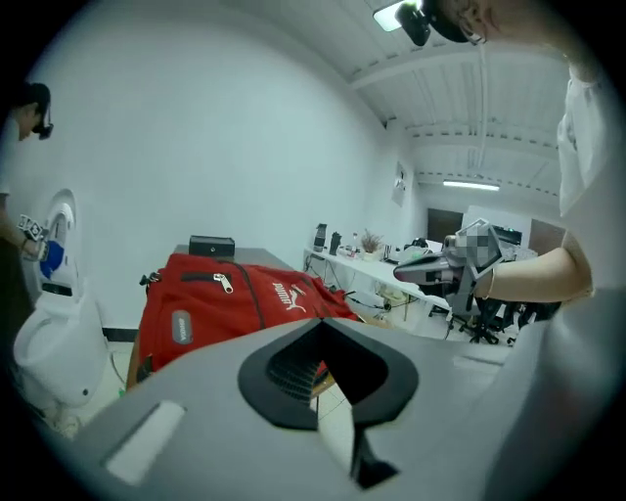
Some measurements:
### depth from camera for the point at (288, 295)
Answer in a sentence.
The z-distance from the camera to the point at (288, 295) is 30.8 centimetres.

